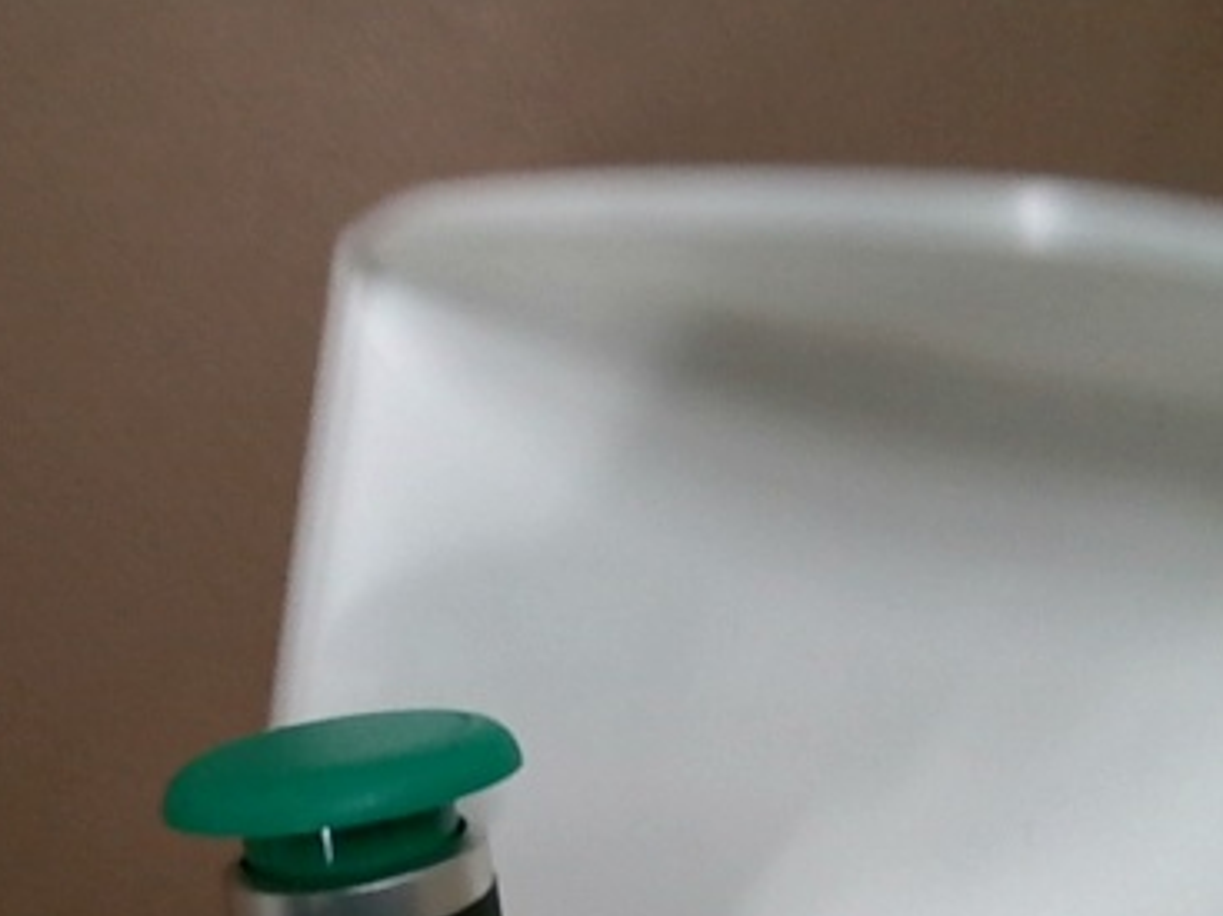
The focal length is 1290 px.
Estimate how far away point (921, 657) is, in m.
0.260
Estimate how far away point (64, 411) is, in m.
0.260
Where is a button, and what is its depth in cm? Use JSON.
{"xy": [344, 781], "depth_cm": 13.2}
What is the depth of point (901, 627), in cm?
26.0
